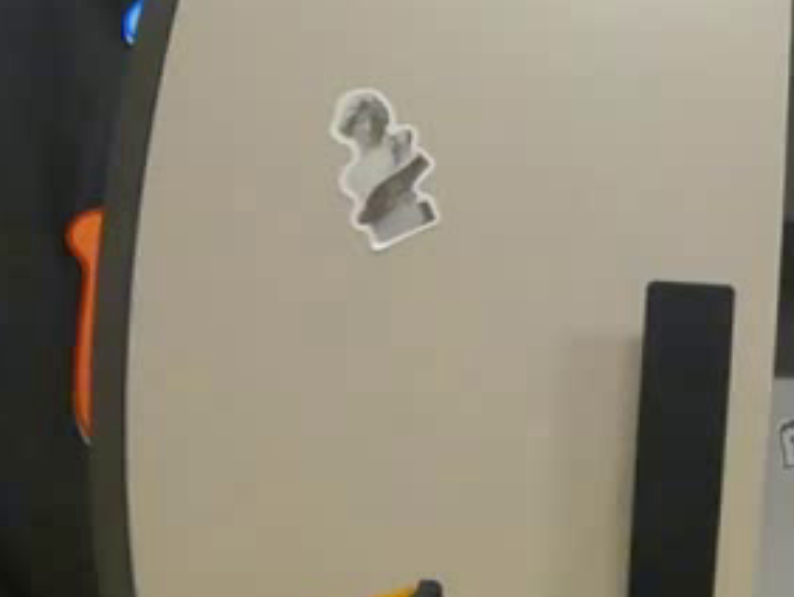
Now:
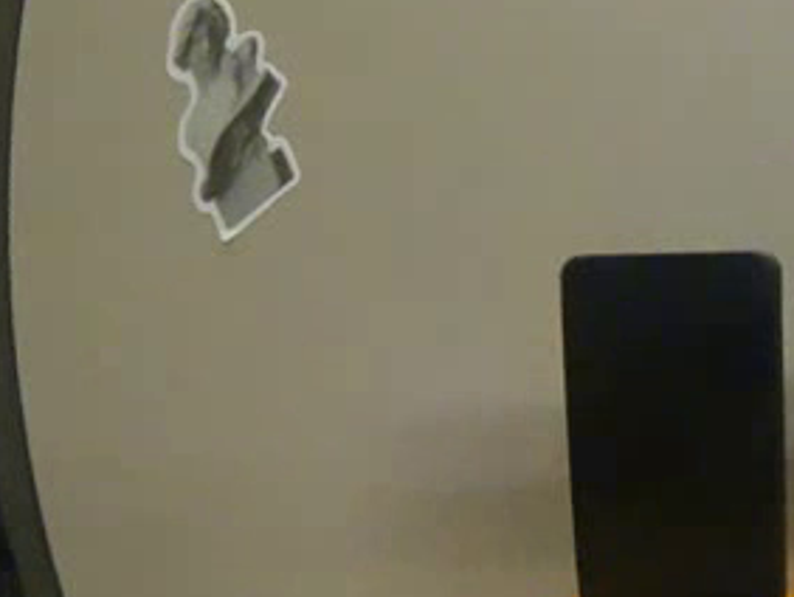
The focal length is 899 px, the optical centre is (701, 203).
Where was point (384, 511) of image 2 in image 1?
[448, 444]
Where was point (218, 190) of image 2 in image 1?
[372, 217]
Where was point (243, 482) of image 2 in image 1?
[350, 421]
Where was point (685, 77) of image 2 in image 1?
[673, 187]
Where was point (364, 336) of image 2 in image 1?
[452, 329]
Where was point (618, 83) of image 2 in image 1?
[631, 187]
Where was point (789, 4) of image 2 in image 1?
[742, 147]
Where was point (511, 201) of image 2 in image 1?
[558, 253]
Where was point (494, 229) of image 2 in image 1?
[545, 269]
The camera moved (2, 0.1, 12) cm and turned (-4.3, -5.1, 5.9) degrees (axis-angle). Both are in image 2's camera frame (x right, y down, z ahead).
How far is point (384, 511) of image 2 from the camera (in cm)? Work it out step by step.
Same point in image 1: (448, 444)
Lens distortion: too large to triangulate
Depth by eye ≈ 18.1 cm
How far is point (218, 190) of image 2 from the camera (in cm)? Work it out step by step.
Same point in image 1: (372, 217)
Lens distortion: too large to triangulate
Depth by eye ≈ 18.4 cm
